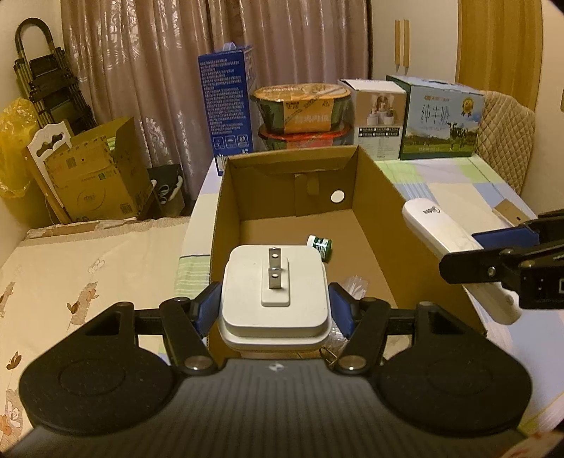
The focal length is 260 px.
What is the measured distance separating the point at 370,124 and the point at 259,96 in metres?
0.255

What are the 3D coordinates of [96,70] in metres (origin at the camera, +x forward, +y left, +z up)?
(1.185, 1.162, 0.986)

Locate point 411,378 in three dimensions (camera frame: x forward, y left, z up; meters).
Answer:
(0.048, -0.032, -0.037)

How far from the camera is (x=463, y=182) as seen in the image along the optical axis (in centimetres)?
51.8

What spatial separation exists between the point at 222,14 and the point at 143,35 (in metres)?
0.497

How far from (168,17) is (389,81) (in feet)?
4.234

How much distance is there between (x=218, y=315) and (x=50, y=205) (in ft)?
4.356

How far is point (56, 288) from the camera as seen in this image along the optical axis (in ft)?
2.273

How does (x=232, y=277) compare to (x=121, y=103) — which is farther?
(x=121, y=103)

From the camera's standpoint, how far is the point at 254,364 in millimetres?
58

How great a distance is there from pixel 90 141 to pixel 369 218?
39.85 inches

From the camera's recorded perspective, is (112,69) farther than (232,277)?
Yes

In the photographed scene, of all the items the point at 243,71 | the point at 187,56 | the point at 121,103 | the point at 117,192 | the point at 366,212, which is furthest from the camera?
the point at 121,103

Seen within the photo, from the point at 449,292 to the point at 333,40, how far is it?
4.822 feet

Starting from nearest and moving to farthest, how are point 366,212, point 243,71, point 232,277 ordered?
point 232,277 → point 366,212 → point 243,71

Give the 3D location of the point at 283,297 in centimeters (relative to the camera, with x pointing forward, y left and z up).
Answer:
(12.7, -0.3, -3.7)

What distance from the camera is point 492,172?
550 millimetres

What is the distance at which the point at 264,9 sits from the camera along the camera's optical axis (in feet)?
3.578

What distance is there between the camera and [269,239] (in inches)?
16.77

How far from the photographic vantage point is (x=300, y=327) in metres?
0.117

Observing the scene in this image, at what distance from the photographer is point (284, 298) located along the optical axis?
126 millimetres

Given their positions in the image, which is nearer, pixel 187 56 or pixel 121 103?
pixel 187 56

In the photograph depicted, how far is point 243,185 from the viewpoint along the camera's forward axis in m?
0.419
